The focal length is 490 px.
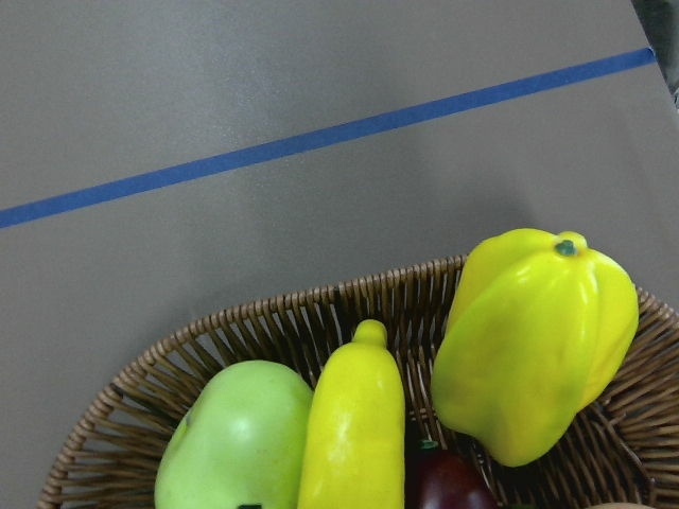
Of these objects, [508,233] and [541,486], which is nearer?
[508,233]

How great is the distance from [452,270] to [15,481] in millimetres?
239

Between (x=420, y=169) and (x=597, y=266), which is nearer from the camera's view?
(x=597, y=266)

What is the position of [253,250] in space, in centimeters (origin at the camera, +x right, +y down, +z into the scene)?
(-4.7, -0.1, 26.3)

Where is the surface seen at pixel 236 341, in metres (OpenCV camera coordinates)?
(-0.047, 0.040, 0.220)

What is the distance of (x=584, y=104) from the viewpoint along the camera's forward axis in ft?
0.909

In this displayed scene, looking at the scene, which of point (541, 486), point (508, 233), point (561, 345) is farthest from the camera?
point (541, 486)

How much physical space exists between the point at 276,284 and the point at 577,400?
152 millimetres

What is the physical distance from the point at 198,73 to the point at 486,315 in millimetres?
214

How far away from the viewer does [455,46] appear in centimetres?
28.4

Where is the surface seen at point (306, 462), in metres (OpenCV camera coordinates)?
(-0.011, 0.071, 0.164)

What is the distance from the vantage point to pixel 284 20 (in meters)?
0.288

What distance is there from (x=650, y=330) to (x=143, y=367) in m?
0.222

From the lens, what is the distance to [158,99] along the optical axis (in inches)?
10.98

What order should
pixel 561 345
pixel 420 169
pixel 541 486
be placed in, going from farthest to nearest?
pixel 420 169 → pixel 541 486 → pixel 561 345

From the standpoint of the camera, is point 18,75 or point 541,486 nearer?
point 541,486

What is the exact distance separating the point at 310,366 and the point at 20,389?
0.152m

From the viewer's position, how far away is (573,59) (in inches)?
11.11

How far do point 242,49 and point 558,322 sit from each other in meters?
0.228

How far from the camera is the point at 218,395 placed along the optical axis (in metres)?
0.186

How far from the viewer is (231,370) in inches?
7.70

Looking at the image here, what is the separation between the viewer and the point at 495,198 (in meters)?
0.267

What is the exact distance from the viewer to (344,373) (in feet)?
0.580
